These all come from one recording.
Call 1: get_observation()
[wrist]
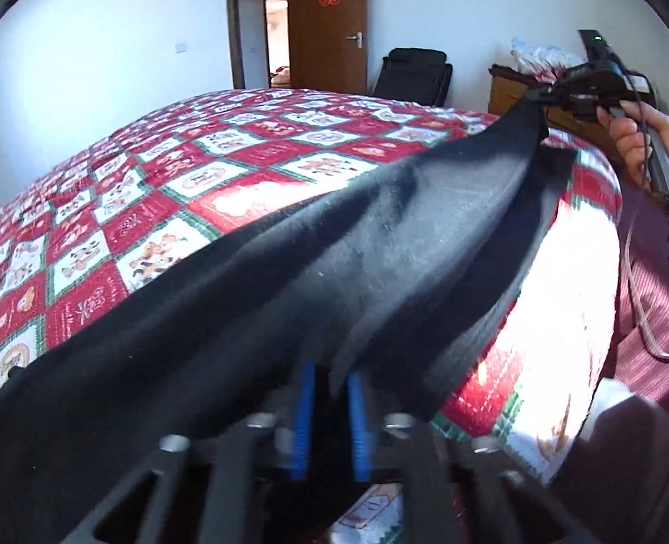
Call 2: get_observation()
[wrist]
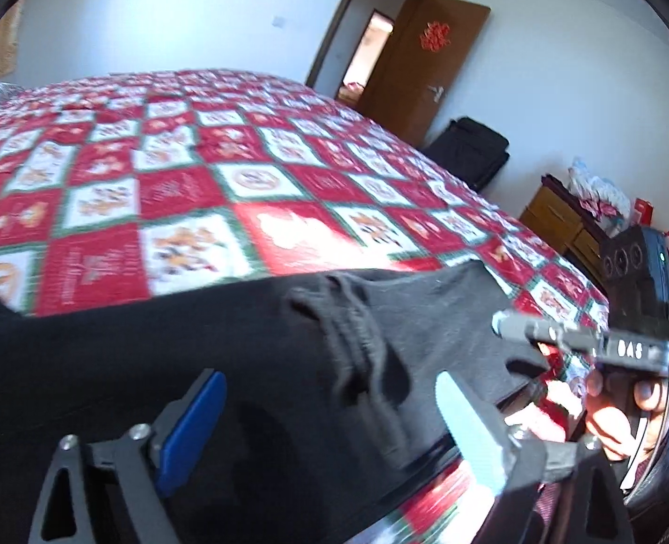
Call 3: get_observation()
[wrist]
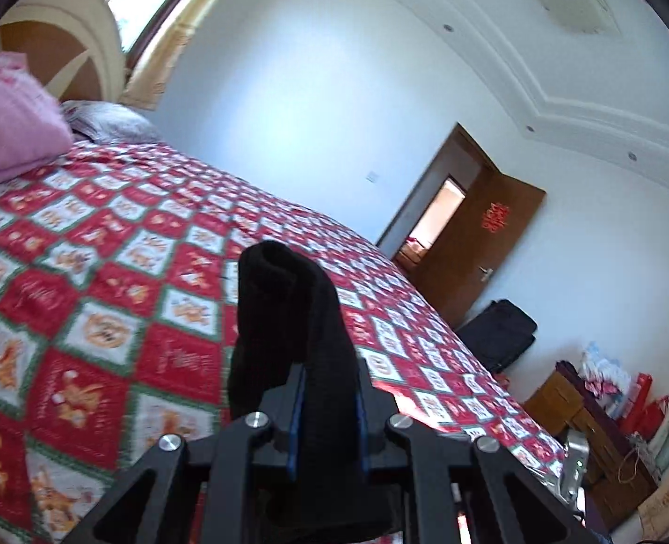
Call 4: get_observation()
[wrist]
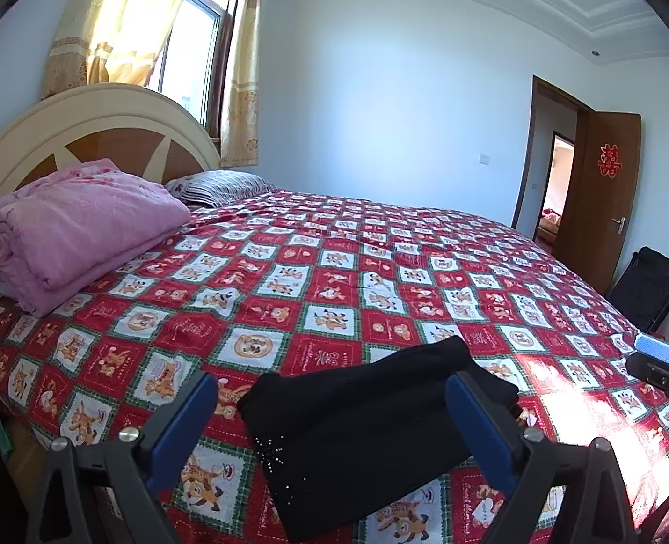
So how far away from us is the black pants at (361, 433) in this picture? 25 centimeters
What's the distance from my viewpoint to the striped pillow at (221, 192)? 116 centimeters
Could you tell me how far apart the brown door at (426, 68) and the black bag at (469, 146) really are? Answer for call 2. 91 centimeters
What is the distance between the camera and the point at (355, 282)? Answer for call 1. 16 centimeters
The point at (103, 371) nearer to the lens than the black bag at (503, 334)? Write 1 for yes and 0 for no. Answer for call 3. 1
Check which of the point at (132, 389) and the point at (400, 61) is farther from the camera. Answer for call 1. The point at (400, 61)
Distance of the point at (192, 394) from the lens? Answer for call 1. 10 centimeters
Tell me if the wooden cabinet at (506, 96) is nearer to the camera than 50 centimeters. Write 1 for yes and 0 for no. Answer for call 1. 0
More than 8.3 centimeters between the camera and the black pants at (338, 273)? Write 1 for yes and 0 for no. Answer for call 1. 1
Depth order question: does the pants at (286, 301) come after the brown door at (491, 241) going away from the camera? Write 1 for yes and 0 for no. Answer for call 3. 0
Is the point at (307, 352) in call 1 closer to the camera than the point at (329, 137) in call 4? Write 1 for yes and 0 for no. 1
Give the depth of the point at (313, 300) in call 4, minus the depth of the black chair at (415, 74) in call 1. -128 centimeters
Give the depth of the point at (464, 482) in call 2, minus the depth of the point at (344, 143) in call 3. -222 centimeters
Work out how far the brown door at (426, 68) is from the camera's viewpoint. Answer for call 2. 205 centimeters
